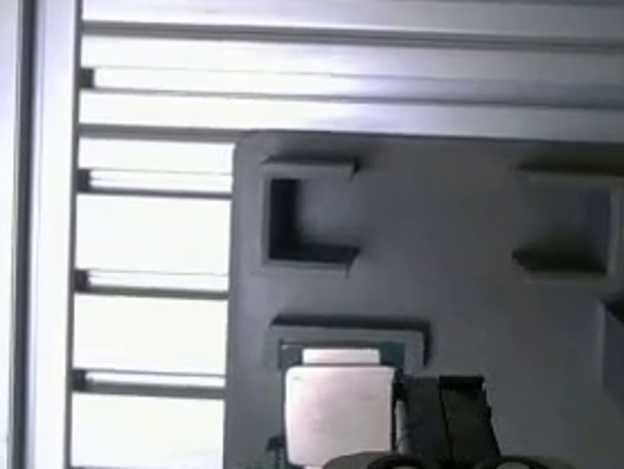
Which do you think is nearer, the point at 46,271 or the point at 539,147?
the point at 539,147

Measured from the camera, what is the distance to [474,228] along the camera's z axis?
337 mm

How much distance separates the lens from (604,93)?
0.332 metres

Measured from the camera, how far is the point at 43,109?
0.351m

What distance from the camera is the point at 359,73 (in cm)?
33.9

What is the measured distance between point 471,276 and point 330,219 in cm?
5.8

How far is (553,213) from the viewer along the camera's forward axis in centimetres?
33.4

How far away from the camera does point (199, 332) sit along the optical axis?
1.175ft

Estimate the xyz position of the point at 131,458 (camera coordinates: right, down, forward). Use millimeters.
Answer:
(-71, 88, 368)

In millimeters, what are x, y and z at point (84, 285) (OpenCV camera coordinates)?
(-89, 19, 362)

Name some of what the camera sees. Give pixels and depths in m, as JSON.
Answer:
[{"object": "cpu", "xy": [327, 409], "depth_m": 0.334}]

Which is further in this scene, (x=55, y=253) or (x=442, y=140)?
(x=55, y=253)

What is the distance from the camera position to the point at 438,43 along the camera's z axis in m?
0.335

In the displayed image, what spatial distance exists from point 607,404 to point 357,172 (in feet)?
0.430

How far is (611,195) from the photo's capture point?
0.972 feet

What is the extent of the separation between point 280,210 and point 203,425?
0.097m

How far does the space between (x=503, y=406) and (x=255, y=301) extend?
0.339ft

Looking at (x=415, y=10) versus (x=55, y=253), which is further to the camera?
(x=55, y=253)
